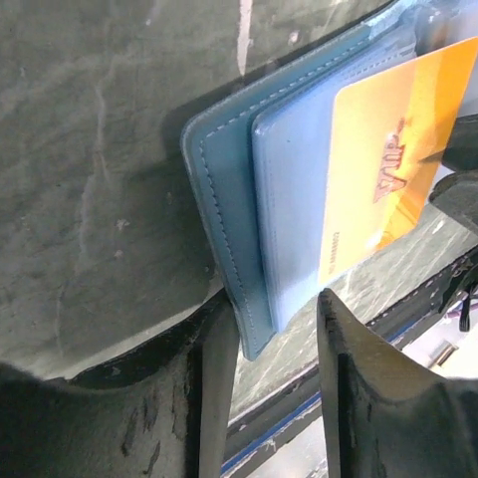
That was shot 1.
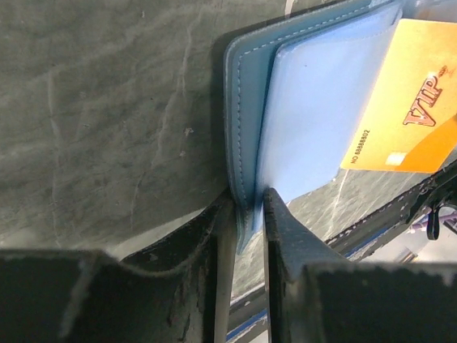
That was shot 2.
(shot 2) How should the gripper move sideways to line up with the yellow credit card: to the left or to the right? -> right
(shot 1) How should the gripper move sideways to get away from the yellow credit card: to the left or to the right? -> left
